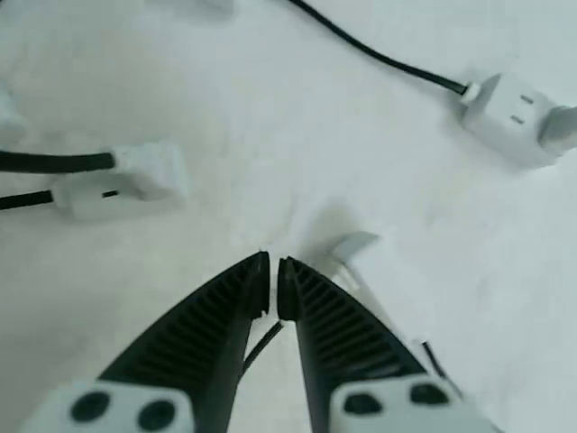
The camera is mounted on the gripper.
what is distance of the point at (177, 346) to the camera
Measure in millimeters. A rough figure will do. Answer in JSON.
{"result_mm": 90}
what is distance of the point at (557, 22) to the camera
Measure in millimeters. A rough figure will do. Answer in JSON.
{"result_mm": 224}
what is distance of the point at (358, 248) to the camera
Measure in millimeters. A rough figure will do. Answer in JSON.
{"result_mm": 186}
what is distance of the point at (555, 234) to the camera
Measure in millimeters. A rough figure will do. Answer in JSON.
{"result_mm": 217}
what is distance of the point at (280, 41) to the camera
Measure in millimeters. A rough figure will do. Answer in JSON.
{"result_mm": 203}
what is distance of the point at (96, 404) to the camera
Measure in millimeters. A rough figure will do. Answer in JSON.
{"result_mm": 72}
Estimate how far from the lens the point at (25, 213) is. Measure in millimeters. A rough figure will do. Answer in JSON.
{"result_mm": 184}
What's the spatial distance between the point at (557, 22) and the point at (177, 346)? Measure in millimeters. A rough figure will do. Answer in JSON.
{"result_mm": 257}
